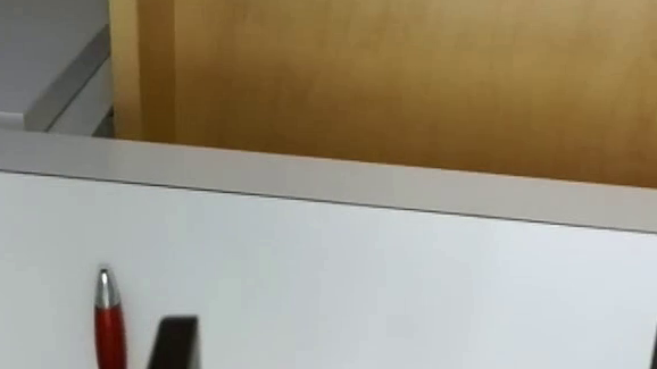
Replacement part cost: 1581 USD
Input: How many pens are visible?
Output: Just one.
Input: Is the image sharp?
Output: No, the image is somewhat soft and blurry.
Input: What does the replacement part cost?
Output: The replacement part costs 1581 USD.
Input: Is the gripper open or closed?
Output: It looks open.
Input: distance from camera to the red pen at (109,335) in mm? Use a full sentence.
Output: Looking through the camera, the red pen at (109,335) is about 344 mm away.
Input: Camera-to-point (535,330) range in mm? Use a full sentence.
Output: The estimated depth of point (535,330) from the camera is 353 mm.
